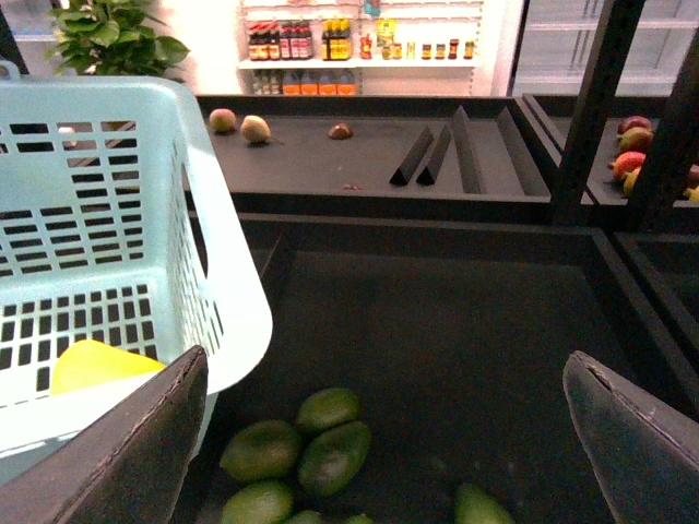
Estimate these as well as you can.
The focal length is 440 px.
The segment joining the avocados at (332,456) and pixel (60,320) has a length of 294 mm.
Comparing how far the avocados at (332,456) and pixel (170,480) are from the camera, the farther is the avocados at (332,456).
As the crow flies, pixel (294,429) to pixel (662,431) is 471 mm.
In this image, the depth of pixel (575,189) is roughly 773 mm.
The segment joining pixel (572,282) and pixel (170,480) has a length of 812 mm.
In this image, pixel (60,320) is behind pixel (662,431) by roughly 317 mm.
The Euclidean distance from pixel (128,265) to pixel (575,189) measures 725 mm.
The camera sees pixel (572,282) at a depth of 771 mm.
